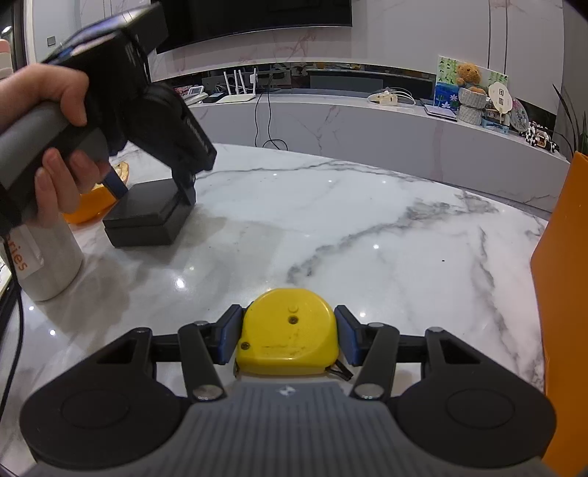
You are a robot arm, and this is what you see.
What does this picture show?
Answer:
A black gripper holds a round yellow object over a white marble-patterned table, while a hand at the left holds another black device and various items sit on a shelf in the background.
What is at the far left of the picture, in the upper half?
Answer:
It is a person's hand holding a black device.
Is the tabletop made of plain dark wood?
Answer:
No, the tabletop is white with a grey marble pattern.
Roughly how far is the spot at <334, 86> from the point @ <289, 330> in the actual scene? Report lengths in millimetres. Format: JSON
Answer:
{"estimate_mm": 1412}
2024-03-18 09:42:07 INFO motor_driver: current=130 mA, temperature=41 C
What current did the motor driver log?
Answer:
The motor driver logged a current of 130 mA.
